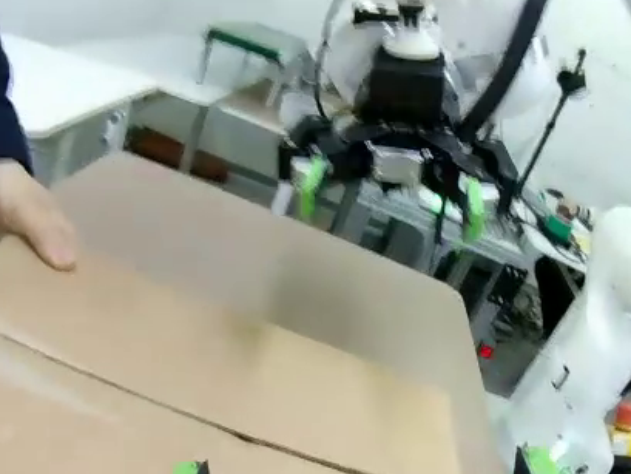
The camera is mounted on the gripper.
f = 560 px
### Report the depth value at the box located at (182, 411).
About 291 millimetres.

### Compute the depth of the surface at (73, 133) in camera coordinates.
About 1091 millimetres.

### How far away does the surface at (79, 409) sit from the point where this was shot?
About 262 millimetres.

### Which one is farther, camera-wise: the surface at (384, 397) or the surface at (110, 473)?
The surface at (384, 397).

### Which is farther away in this picture, the surface at (355, 306) or the surface at (611, 152)?
The surface at (611, 152).

